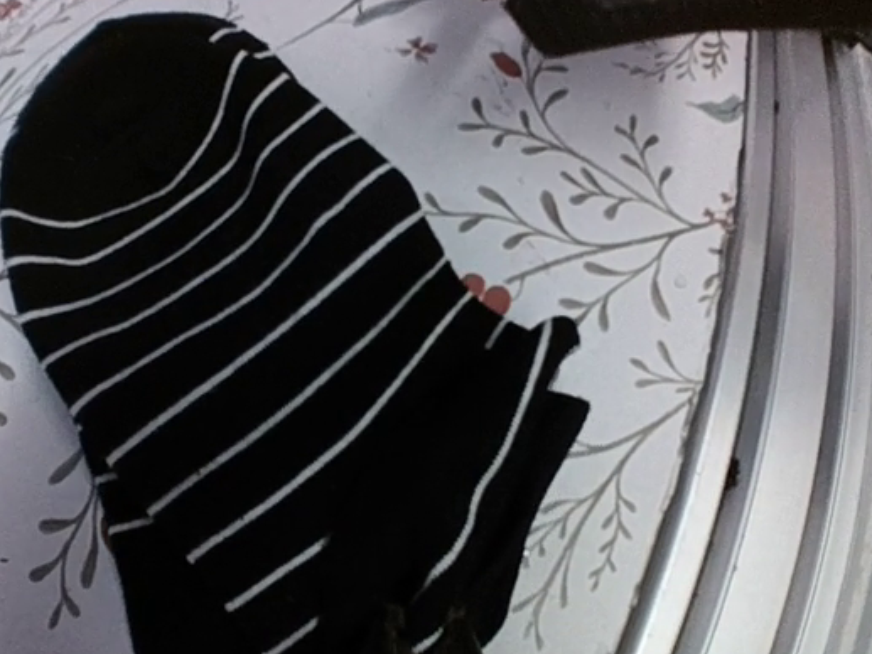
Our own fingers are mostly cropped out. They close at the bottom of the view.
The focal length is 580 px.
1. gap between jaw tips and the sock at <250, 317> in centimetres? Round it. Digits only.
7
